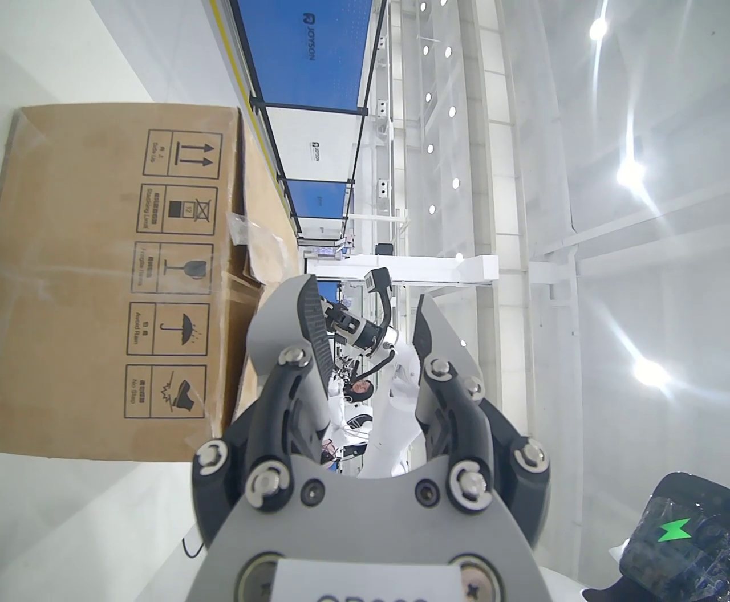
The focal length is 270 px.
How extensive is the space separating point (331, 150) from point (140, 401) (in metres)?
3.873

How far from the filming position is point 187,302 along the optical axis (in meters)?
0.170

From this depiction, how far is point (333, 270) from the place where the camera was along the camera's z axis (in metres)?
6.842

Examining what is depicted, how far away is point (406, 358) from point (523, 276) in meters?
6.088

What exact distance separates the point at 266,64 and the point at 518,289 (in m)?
5.535

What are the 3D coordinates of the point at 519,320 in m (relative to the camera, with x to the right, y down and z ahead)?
(3.056, 0.406, 5.619)

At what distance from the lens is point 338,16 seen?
1858 millimetres

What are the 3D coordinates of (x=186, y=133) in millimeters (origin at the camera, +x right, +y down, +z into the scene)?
(-126, -114, 177)

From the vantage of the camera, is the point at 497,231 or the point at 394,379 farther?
the point at 497,231

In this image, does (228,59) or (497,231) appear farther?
(497,231)

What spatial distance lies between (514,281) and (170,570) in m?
6.195

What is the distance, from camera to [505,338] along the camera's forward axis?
5.545 meters

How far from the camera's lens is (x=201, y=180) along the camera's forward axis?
176 millimetres

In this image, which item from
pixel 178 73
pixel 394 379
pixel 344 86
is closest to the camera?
pixel 394 379

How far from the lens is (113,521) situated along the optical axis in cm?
26.5

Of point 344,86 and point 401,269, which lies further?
point 401,269

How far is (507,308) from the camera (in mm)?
5586

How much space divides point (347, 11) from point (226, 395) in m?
2.704

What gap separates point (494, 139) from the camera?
5.645 meters

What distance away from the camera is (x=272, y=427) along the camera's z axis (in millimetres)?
69

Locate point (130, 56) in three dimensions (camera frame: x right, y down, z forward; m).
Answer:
(-0.968, -0.976, 0.970)

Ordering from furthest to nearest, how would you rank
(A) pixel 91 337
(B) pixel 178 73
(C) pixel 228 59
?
(C) pixel 228 59 → (B) pixel 178 73 → (A) pixel 91 337

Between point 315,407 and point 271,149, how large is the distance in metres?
4.090
